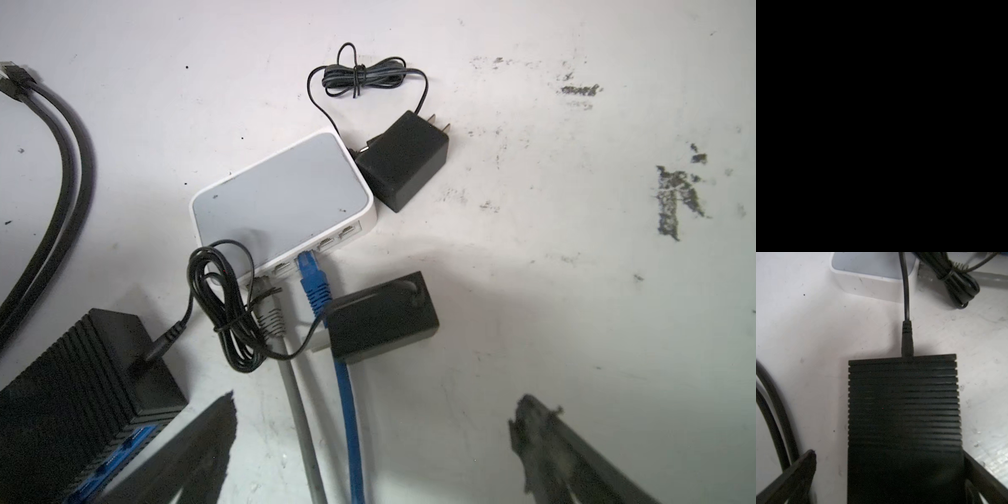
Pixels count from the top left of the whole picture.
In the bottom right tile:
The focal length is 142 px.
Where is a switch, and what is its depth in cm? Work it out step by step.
Position in the image: (903, 404)
Opposite edges: (848, 429), (960, 428)
Span in pixels = sqrt((960 - 848)^2 + (429 - 428)^2) = 112 px
Actual span ≈ 6.3 cm
Depth = focal length * actual span / span in pixels = 142 * 6.3 / 112 = 8.0 cm
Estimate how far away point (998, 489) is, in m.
0.062
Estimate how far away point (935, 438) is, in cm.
7.7
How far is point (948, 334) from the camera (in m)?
0.107
